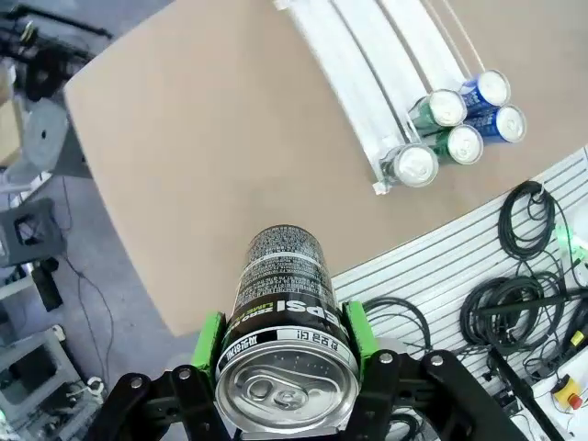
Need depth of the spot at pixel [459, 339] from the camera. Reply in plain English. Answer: Close to 71.5 centimeters.
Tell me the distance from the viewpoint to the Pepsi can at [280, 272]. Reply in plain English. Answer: Estimated at 16.0 centimeters.
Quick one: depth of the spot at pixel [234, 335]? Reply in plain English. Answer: It's roughly 12.0 centimeters from the lens.
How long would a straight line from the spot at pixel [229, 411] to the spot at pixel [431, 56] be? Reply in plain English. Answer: Best guess: 57.6 centimeters.
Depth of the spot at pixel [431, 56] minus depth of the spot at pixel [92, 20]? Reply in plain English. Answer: Estimated -90.2 centimeters.
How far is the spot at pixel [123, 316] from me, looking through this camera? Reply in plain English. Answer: Close to 165.1 centimeters.
